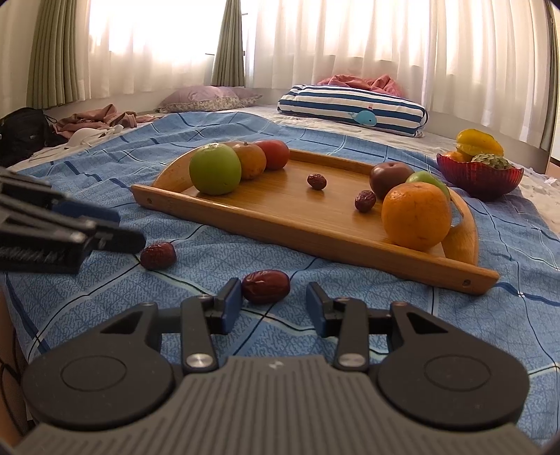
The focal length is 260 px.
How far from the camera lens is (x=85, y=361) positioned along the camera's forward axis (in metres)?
0.046

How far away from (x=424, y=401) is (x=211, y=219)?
0.222 meters

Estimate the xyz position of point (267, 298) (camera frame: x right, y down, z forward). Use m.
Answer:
(-0.006, 0.046, 0.156)

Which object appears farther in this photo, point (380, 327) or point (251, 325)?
point (251, 325)

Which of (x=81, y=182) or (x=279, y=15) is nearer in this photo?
(x=81, y=182)

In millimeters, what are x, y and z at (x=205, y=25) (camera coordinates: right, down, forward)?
(-505, -1394, 1400)

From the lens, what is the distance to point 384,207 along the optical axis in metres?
0.220

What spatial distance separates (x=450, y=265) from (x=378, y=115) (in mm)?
1012

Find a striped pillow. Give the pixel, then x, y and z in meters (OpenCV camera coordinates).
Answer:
[352,109], at (0.335, -0.506, 1.053)

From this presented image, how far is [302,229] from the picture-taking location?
207 mm

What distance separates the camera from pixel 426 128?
1.362 meters

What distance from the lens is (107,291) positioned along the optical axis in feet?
0.484

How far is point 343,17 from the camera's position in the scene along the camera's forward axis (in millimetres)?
1281

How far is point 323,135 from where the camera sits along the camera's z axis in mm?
642

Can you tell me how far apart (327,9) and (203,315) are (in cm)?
192.3

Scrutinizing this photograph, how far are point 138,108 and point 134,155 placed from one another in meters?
1.124

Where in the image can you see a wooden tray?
(280, 217)

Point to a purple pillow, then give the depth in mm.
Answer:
(207, 98), 1338 mm

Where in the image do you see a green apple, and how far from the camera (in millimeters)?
(214, 169), 271 millimeters

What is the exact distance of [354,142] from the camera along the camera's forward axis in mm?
611

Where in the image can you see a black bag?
[21,137]

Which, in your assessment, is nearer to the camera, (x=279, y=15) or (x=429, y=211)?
(x=429, y=211)
